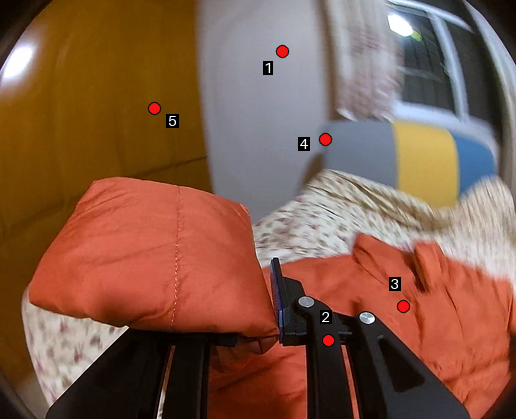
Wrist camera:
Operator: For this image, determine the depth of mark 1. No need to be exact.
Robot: 102 cm
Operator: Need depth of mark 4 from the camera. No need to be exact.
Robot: 91 cm
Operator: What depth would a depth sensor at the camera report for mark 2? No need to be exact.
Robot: 6 cm
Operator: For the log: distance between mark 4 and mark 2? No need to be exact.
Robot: 101 cm
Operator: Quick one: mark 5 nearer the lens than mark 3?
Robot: no
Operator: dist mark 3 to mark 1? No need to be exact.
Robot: 150 cm
